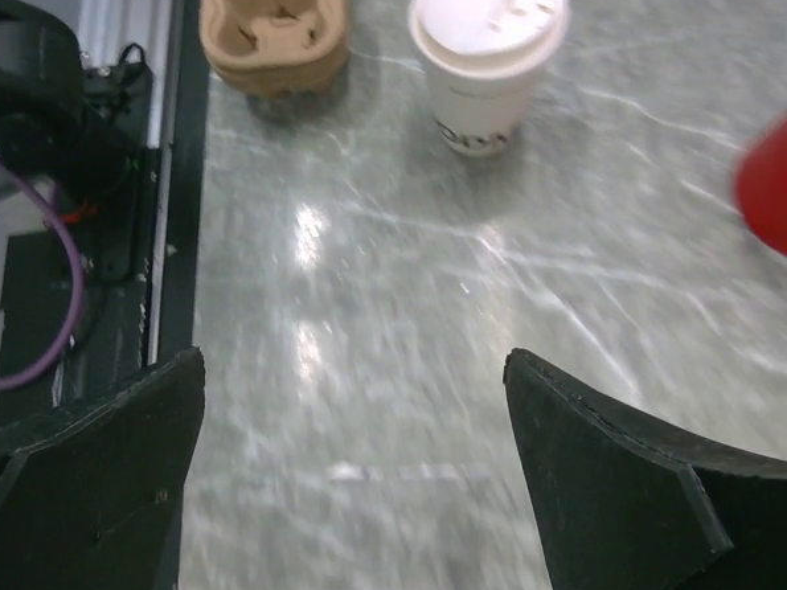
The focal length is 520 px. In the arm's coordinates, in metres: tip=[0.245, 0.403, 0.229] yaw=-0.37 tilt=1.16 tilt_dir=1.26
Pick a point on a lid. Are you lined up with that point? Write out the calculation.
Lid: pixel (474, 17)
Going straight down, the gripper lands at: (409, 411)
Error right in the picture ≈ 0.048 m
Error up in the picture ≈ 0.206 m
Picture right, in the arm's axes = (cos(yaw), sin(yaw)) = (cos(-0.37), sin(-0.37)) = (0.932, -0.362)
Picture up, in the arm's axes = (-sin(yaw), cos(yaw)) = (0.362, 0.932)
Move = error right * picture right + error up * picture up = 0.048 * (0.932, -0.362) + 0.206 * (0.362, 0.932) = (0.119, 0.175) m
New position = tip + move = (0.245, 0.403) + (0.119, 0.175) = (0.364, 0.578) m
Length of the move = sqrt(0.119^2 + 0.175^2) = 0.212 m
Lined up (within 0.02 m)? 0.212 >= 0.02, so no
